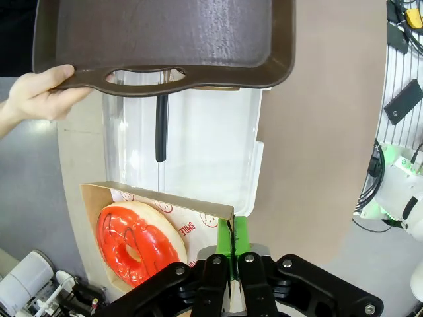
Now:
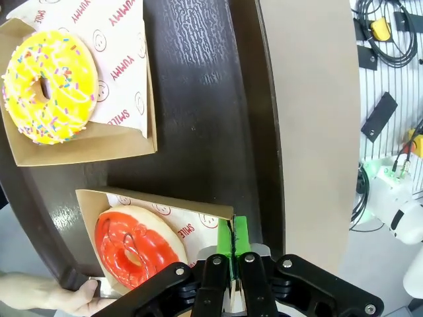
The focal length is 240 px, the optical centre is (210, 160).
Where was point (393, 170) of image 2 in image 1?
[411, 162]
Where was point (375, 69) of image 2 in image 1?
[405, 52]
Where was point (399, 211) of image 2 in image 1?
[413, 198]
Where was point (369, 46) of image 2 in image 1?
[402, 29]
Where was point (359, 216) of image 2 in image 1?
[368, 207]
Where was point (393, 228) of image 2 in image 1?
[405, 217]
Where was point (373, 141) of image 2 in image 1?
[394, 124]
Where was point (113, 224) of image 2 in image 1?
moved
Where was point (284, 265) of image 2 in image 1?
on the gripper
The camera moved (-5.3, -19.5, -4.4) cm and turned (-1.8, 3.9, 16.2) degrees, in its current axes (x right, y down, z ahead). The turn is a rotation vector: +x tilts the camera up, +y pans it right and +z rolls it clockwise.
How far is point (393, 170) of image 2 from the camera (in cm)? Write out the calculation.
Match in image 1: (411, 162)
Lens distortion: too large to triangulate
Depth ≈ 58.5 cm
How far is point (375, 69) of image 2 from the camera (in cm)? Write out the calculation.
Match in image 1: (405, 52)
Lens distortion: too large to triangulate
Depth ≈ 51.2 cm
